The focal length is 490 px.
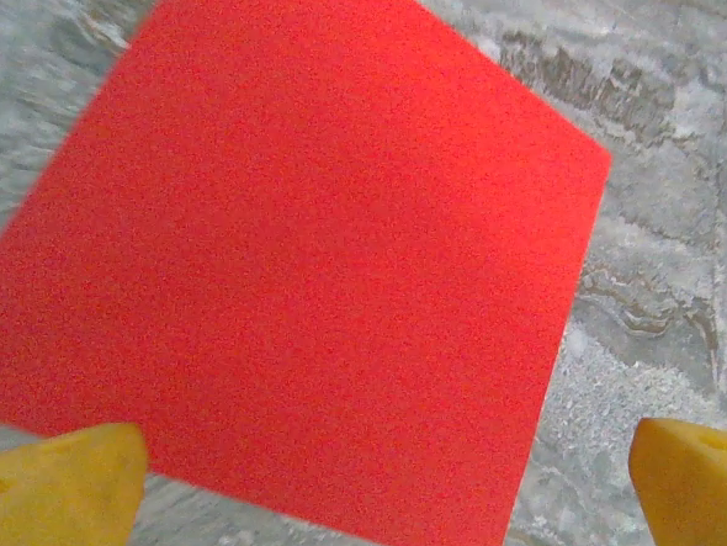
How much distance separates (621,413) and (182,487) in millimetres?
187

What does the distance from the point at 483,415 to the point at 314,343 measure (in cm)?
7.5

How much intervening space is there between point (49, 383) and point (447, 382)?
0.13 metres

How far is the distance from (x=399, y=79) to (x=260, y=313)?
106 mm

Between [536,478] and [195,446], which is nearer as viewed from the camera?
[195,446]

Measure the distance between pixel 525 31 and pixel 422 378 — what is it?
0.542 feet

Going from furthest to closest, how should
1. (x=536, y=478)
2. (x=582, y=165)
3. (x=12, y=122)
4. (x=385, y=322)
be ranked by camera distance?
(x=582, y=165) → (x=536, y=478) → (x=385, y=322) → (x=12, y=122)

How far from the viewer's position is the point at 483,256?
196 millimetres

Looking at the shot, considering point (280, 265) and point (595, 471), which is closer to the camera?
point (280, 265)

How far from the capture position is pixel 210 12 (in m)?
0.16

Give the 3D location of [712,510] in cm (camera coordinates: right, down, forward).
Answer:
(5.3, 3.6, 7.1)

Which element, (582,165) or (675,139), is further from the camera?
(675,139)

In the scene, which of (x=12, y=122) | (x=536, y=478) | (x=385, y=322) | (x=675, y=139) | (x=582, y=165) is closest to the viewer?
(x=12, y=122)

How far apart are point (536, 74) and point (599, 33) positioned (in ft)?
0.18

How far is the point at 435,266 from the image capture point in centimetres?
18.6

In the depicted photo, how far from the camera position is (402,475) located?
0.17 m

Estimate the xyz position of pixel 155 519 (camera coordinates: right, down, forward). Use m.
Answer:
(-0.060, 0.071, 0.141)

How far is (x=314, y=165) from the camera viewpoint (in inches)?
6.73

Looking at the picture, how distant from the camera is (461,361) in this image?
7.34 inches

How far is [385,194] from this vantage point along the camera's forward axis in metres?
0.18

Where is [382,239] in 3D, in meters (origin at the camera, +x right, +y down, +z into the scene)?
(0.007, -0.012, 0.178)

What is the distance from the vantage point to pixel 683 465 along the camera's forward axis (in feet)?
0.25

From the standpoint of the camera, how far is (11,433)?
13.0 centimetres
